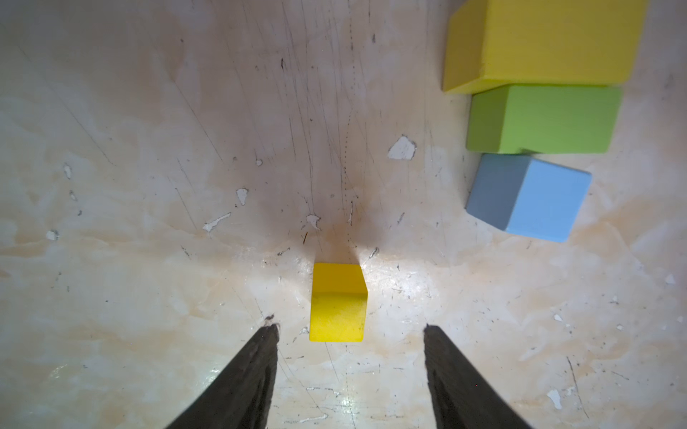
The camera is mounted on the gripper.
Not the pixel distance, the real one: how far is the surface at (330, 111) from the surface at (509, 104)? 7.4 cm
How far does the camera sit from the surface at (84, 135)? 10.3 cm
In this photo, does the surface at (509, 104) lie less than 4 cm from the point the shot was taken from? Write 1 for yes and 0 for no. 0
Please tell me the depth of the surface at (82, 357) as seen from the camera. 12.9 cm
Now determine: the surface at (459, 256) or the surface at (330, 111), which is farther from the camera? the surface at (459, 256)
